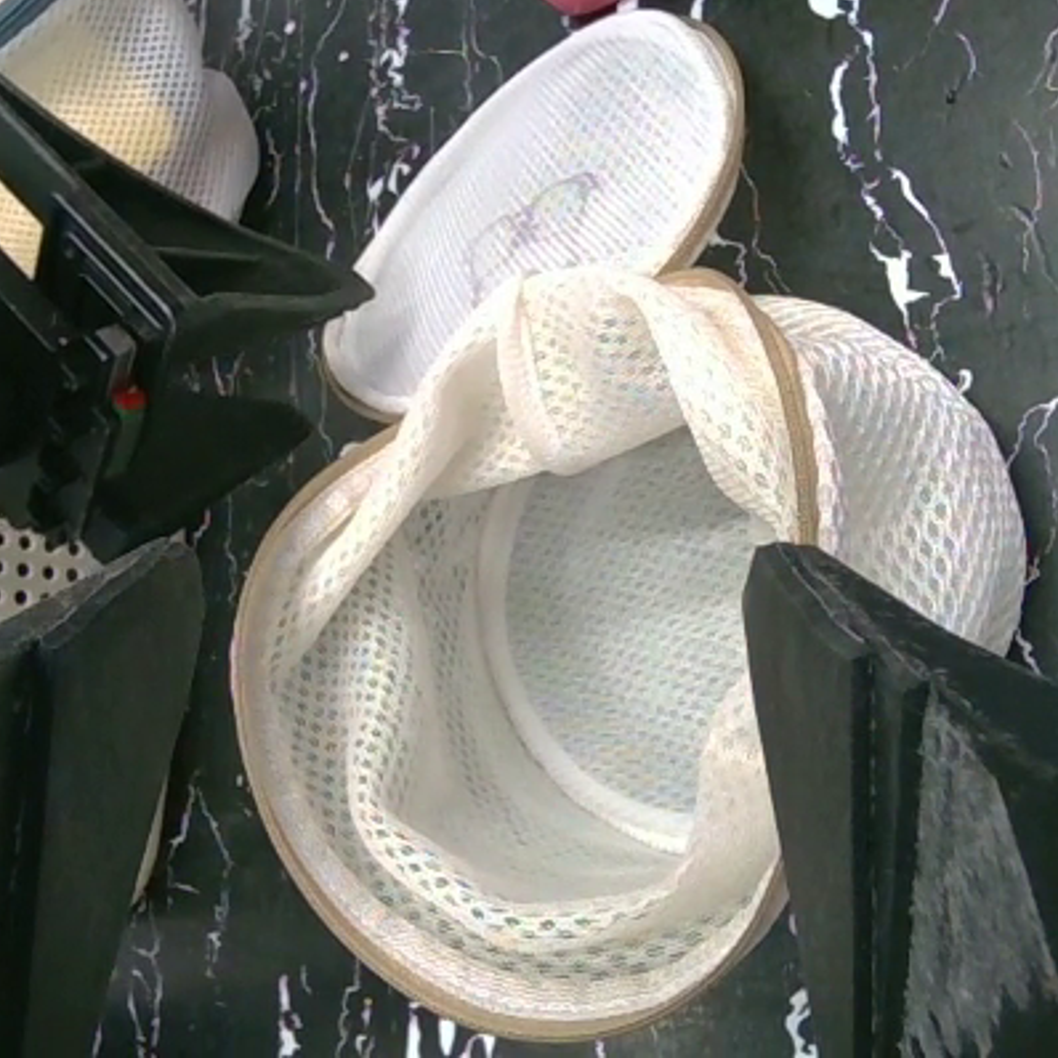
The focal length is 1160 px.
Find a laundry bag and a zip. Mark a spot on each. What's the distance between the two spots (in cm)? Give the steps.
Laundry bag: at (503, 766), depth ≈ 30.8 cm
Zip: at (19, 9), depth ≈ 42.9 cm
Difference across the image ≈ 30.9 cm
Depth difference = 42.9 - 30.8 = 12.1 cm
Distance = √(difference across the image² + depth difference²) = √(30.9² + 12.1²) = 33.2 cm
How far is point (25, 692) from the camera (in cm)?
9.4
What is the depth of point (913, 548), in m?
0.249
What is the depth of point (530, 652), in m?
0.323
